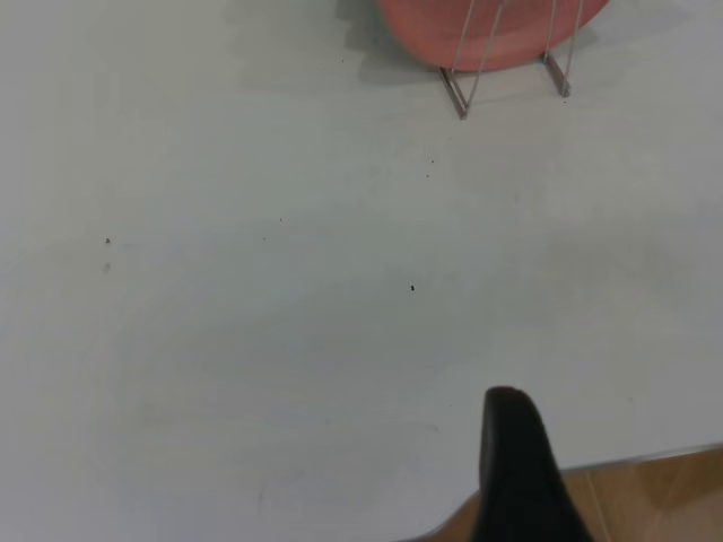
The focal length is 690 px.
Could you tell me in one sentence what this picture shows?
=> A mostly bare, pale tabletop with small dark specks is seen from above, with a reddish-pink rounded dish in a metal wire stand at the top and a dark, blurry finger-like shape at the bottom.
Estimate the camera's range to point (585, 229). Roughly is fine.
=> Close to 49 cm.
what depth is point (523, 22) at
Roughly is fine.
=> About 54 cm from the camera.
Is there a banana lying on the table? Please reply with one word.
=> No
Compared with the rack located at (456, 94), is point (273, 305) farther from the camera? Answer yes or no.
=> no
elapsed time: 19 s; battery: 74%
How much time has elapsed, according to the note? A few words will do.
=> 19 seconds
